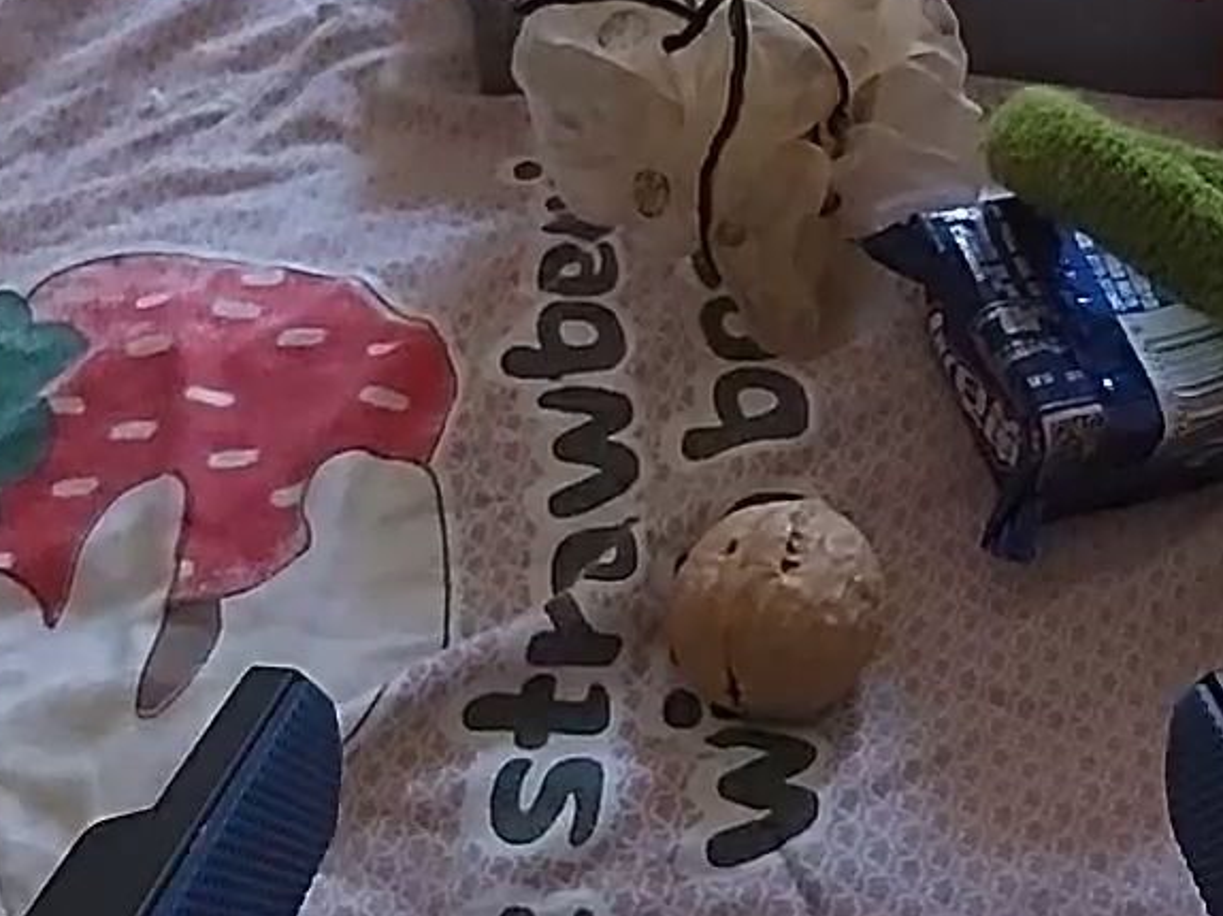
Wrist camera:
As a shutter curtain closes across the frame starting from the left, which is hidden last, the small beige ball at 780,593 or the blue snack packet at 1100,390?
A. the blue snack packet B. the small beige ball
A.
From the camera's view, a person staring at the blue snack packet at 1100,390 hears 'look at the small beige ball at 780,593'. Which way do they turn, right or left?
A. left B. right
A.
